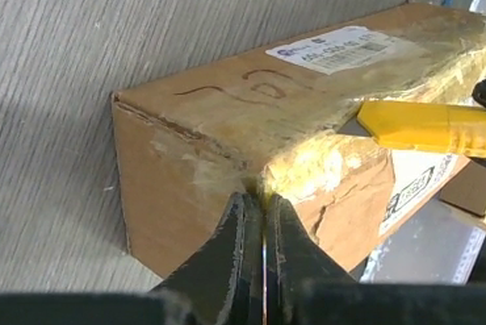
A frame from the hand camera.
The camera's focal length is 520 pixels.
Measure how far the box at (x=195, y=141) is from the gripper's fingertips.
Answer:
It's 1.0 inches.
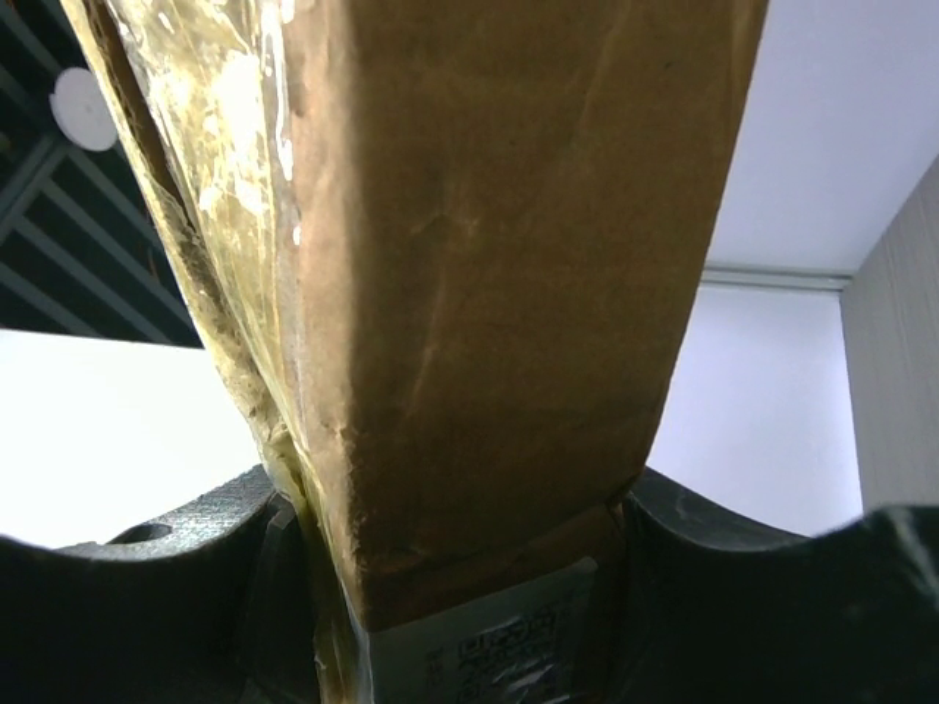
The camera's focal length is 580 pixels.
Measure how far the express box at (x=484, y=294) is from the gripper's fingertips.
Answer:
It's 3.4 inches.
